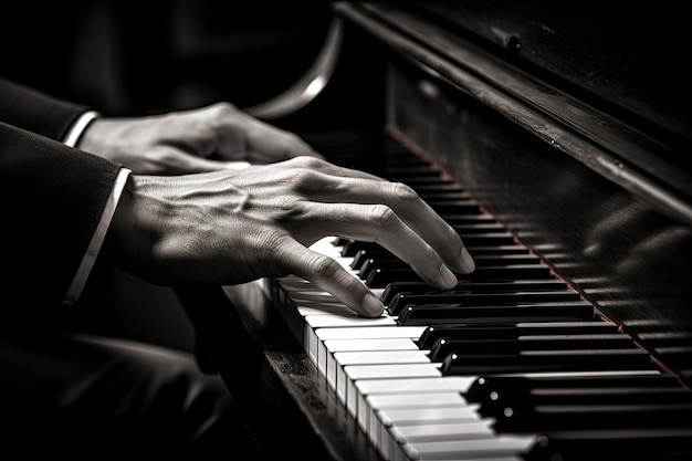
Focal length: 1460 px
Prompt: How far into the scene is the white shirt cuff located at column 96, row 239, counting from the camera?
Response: about 26.7 inches

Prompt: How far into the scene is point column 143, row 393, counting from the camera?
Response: about 33.1 inches

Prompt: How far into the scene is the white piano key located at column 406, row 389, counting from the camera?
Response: about 22.5 inches

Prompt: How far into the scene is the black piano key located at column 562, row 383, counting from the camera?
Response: about 22.7 inches

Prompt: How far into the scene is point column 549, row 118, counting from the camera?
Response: about 26.3 inches

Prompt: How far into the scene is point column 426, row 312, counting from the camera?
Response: about 25.3 inches

